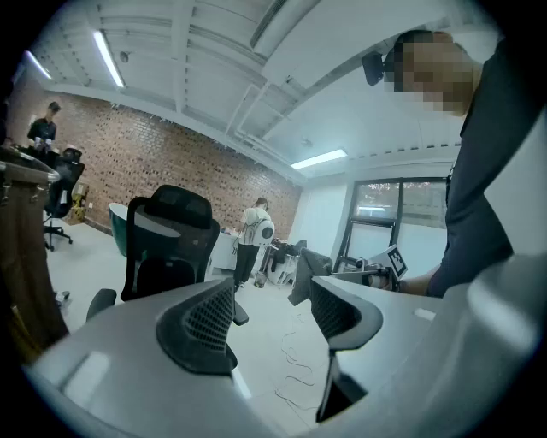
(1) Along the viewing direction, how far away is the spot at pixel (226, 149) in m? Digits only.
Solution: 2.47
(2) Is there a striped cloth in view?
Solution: Nope.
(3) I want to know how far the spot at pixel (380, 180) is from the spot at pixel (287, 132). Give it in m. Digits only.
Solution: 2.08
